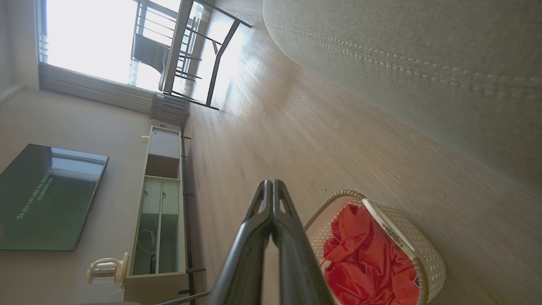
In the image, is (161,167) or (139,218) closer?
(139,218)

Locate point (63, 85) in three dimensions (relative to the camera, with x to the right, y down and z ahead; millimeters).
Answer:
(-3046, -965, 2951)

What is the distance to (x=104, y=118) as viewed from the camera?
2.96 metres

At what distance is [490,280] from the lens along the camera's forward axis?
30.0 cm

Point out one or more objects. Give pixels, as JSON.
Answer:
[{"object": "TV", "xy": [46, 196]}, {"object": "dark-legged table", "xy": [203, 55]}, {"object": "basket", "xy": [417, 243]}]

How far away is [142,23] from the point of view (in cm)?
305.6

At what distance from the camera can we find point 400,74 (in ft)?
0.57

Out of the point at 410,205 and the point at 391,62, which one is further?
the point at 410,205

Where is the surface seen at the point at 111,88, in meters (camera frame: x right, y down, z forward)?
(-2.457, -0.972, 3.158)

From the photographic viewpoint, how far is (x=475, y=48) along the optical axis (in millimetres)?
122

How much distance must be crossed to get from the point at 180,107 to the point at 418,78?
3.63 metres

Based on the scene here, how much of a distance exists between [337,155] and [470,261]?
0.36 metres

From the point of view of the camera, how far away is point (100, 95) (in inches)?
124.03

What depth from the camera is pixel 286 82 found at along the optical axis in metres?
0.94

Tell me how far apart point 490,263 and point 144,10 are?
13.562 ft

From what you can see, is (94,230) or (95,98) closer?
(94,230)

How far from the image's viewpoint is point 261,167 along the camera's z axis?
1.02m

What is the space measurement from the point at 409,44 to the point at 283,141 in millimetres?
724
